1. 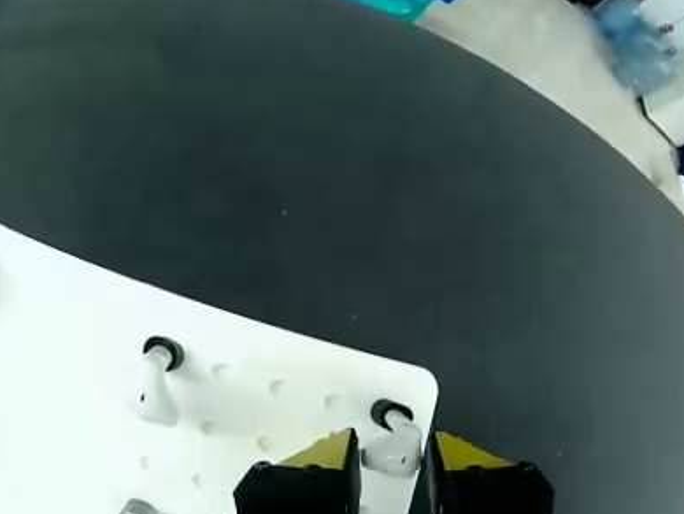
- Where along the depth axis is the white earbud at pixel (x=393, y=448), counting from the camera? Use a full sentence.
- In this image, the depth of the white earbud at pixel (x=393, y=448) is roughly 8.6 cm.
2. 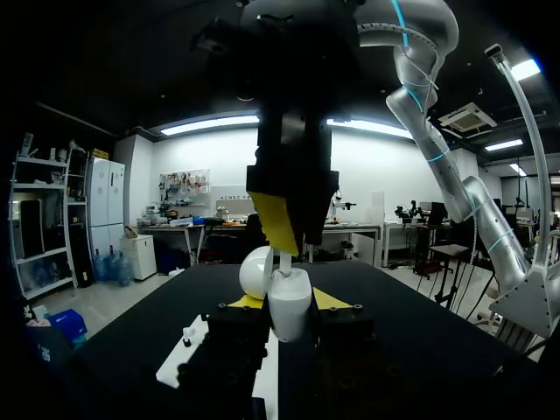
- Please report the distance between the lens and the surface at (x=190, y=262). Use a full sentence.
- The z-distance from the camera to the surface at (x=190, y=262) is 251.7 cm.
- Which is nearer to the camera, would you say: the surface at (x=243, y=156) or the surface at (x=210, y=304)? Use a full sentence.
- In this photo, of the surface at (x=243, y=156) and the surface at (x=210, y=304), the one closer to the camera is the surface at (x=210, y=304).
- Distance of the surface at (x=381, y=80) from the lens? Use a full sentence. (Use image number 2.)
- The surface at (x=381, y=80) appears at a camera distance of 233.0 cm.
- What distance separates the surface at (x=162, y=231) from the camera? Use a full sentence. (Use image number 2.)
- The estimated depth of the surface at (x=162, y=231) from the camera is 281.2 cm.
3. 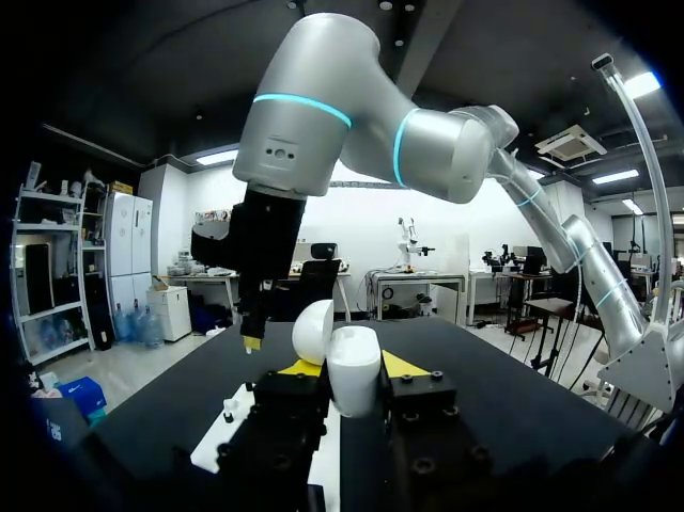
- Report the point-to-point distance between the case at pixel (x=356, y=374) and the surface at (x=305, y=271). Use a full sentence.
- The case at pixel (x=356, y=374) and the surface at (x=305, y=271) sit about 201.3 cm from each other.
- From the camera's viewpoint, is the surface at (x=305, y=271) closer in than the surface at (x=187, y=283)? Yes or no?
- Yes.
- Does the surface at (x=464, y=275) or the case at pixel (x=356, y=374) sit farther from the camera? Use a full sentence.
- Comparing how far the surface at (x=464, y=275) and the case at pixel (x=356, y=374) are from the camera, the farther is the surface at (x=464, y=275).
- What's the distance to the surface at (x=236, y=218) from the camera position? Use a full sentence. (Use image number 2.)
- The range from the camera to the surface at (x=236, y=218) is 302.1 cm.
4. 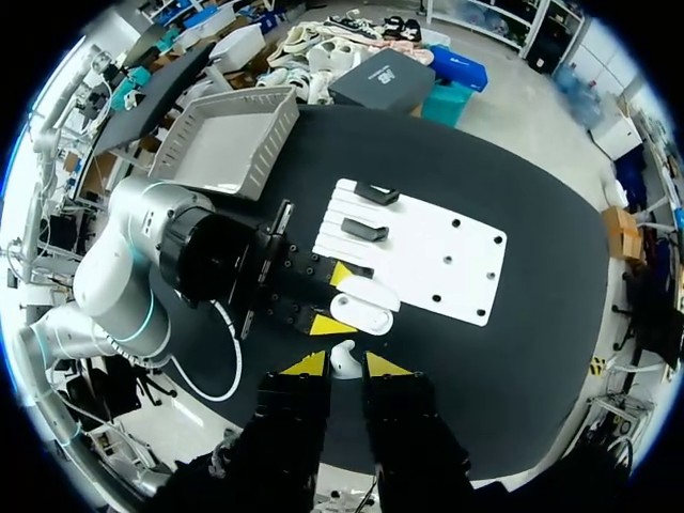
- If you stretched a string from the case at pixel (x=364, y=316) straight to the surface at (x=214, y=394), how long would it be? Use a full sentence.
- The estimated distance from the surface at (x=214, y=394) to the case at pixel (x=364, y=316) is 42.5 cm.
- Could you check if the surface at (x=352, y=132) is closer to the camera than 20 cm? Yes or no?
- No.
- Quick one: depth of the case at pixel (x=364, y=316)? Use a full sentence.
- From the viewpoint of this photo, the case at pixel (x=364, y=316) is 16.8 cm away.
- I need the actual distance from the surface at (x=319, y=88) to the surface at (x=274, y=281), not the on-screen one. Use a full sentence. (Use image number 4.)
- In the real scene, the surface at (x=319, y=88) and the surface at (x=274, y=281) are separated by 77.1 cm, point to point.
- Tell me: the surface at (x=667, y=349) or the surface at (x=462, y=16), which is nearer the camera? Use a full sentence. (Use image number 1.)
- Between the surface at (x=462, y=16) and the surface at (x=667, y=349), the nearer to the camera turns out to be the surface at (x=667, y=349).
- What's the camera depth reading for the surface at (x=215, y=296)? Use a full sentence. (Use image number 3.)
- Along the camera's viewing axis, the surface at (x=215, y=296) is 285.5 cm out.
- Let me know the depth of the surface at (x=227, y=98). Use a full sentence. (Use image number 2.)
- From where the picture was taken, the surface at (x=227, y=98) is about 258.1 cm away.
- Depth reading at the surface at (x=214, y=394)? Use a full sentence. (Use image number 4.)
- The depth of the surface at (x=214, y=394) is 36.5 cm.
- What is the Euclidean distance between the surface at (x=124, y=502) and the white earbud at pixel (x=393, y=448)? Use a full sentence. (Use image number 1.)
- The 3D distance between the surface at (x=124, y=502) and the white earbud at pixel (x=393, y=448) comes to 10.1 cm.
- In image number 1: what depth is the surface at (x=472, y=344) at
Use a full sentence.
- Judging by eye, the surface at (x=472, y=344) is 14.8 cm from the camera.
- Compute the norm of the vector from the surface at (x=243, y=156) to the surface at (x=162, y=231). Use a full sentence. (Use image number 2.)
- The real-world distance between the surface at (x=243, y=156) and the surface at (x=162, y=231) is approximately 206.9 cm.
